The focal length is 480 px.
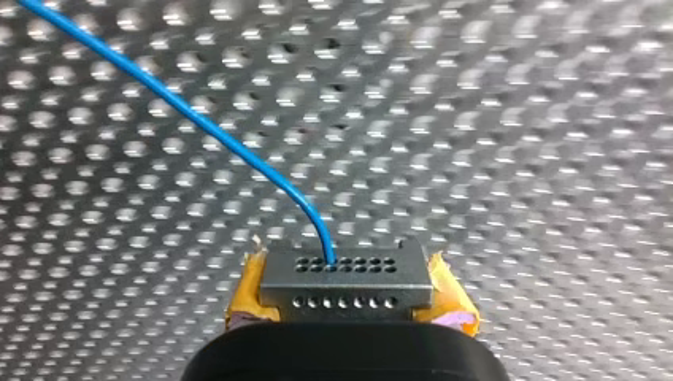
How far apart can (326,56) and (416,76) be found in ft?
0.131

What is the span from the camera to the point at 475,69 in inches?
8.01

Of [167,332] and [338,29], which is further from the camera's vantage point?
[167,332]

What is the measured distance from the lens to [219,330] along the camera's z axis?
0.323 metres

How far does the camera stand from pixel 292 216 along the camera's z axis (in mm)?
260

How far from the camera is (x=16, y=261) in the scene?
0.290 m

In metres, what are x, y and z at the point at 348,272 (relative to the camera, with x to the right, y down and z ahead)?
(0.002, 0.017, 0.119)

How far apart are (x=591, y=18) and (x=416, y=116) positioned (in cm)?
7.8

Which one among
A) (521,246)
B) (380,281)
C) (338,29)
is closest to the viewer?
(380,281)

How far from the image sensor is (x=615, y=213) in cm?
24.6

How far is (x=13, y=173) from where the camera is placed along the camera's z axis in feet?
0.821

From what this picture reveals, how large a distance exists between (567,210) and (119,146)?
228 mm

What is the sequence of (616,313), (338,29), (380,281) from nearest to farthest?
(380,281), (338,29), (616,313)

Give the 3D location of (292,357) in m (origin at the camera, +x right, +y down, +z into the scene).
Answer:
(-0.008, 0.025, 0.079)

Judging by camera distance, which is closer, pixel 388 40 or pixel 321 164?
pixel 388 40

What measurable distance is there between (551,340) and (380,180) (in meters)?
0.170

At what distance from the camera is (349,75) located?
20.8cm

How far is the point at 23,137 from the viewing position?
236 millimetres

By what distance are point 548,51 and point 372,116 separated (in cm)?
7.8

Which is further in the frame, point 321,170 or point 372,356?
point 321,170

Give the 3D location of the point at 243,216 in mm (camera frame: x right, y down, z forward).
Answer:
(-52, 7, 260)

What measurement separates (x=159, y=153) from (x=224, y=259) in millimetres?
76

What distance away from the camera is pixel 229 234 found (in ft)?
0.881
